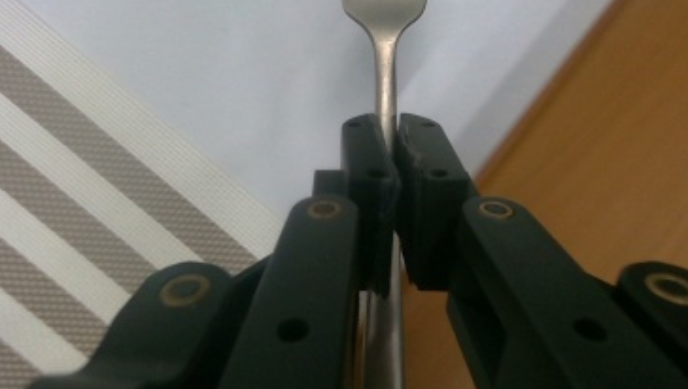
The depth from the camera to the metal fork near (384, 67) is 11.0 cm.
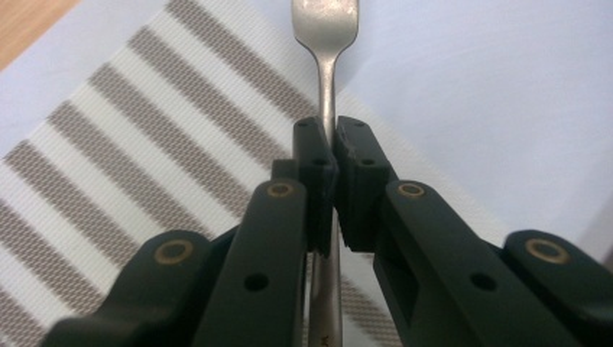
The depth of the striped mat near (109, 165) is 12.4 cm.
